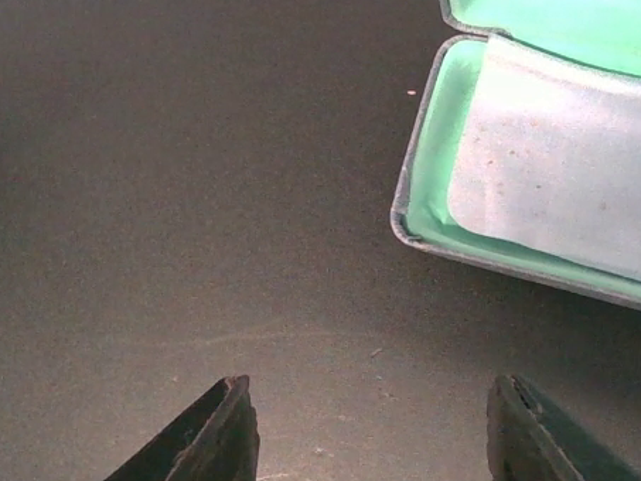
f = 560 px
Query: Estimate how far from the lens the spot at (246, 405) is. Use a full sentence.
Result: The camera sees the spot at (246, 405) at a depth of 9.0 cm.
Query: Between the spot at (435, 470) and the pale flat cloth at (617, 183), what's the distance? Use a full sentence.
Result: The actual distance between the spot at (435, 470) and the pale flat cloth at (617, 183) is close to 10.1 cm.
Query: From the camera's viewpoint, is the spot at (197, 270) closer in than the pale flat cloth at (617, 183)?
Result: no
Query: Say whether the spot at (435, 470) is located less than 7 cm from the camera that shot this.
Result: no
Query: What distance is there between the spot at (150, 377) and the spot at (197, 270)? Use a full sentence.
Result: The real-world distance between the spot at (150, 377) and the spot at (197, 270) is approximately 4.0 cm.
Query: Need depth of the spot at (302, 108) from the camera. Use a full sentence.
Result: From the lens, the spot at (302, 108) is about 19.1 cm away.
